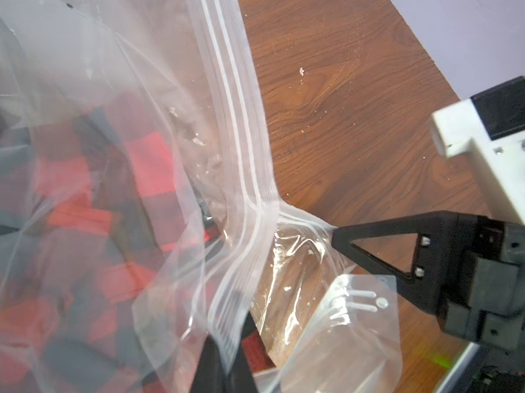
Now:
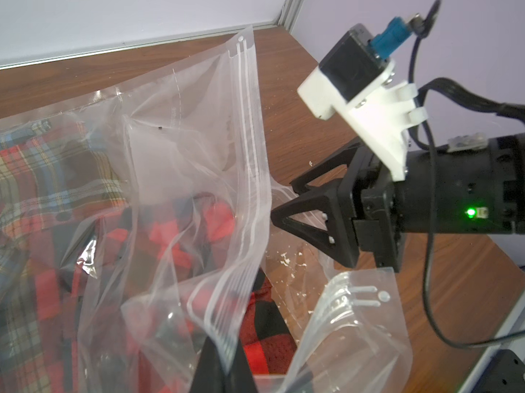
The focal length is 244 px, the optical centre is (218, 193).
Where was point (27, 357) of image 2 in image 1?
out of view
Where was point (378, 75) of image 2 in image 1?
moved
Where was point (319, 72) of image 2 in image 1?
moved
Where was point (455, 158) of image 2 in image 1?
moved
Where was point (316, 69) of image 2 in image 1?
moved
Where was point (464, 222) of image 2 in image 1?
moved
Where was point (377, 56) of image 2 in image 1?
moved
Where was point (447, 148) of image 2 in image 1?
moved
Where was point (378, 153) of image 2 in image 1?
moved
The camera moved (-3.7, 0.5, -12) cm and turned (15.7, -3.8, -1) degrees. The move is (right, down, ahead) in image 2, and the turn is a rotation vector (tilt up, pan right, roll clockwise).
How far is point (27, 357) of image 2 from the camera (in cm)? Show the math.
Same point in image 1: out of view, so can't triangulate
Depth ≈ 22.8 cm
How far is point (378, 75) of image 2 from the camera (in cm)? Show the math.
Same point in image 1: it moved, so can't triangulate
Depth ≈ 13.7 cm
